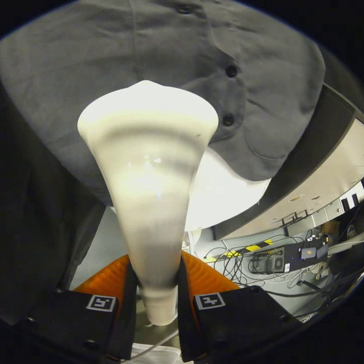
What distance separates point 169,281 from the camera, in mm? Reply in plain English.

In camera coordinates, point 169,281 has a depth of 100 millimeters.

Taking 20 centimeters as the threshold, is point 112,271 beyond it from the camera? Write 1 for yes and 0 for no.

0

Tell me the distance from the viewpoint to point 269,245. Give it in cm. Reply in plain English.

The depth of point 269,245 is 112.1 centimeters.

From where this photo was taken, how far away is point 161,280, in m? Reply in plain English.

The depth of point 161,280 is 0.098 meters.

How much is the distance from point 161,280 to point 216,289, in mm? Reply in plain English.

The distance of point 161,280 from point 216,289 is about 43 millimeters.

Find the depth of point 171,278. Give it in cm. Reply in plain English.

The camera sees point 171,278 at a depth of 10.1 centimeters.

